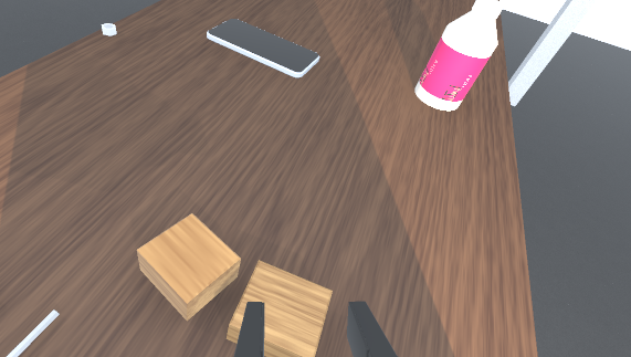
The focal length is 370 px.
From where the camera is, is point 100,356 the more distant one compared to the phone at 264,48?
nope
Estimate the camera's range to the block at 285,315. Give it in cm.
Somewhere near 23.2 cm.
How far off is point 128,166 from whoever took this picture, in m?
About 0.311 m.
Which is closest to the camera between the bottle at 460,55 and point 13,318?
Closer: point 13,318
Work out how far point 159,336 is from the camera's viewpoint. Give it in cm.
Depth: 22.8 cm.
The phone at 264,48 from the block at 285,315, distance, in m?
I'd say 0.374 m.
